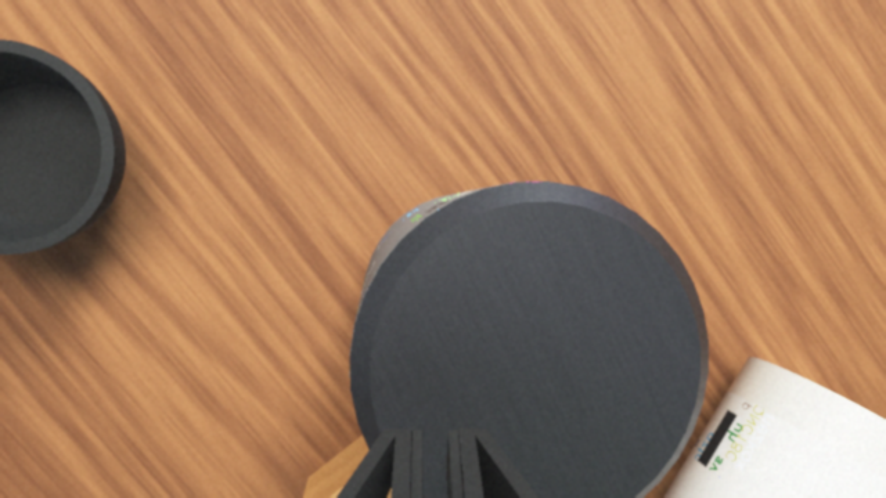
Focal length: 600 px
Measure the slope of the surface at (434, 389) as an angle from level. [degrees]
0 degrees.

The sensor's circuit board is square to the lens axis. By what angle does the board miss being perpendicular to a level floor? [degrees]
83 degrees.

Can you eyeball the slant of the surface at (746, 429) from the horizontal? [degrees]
77 degrees.

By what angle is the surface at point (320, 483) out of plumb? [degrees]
0 degrees.

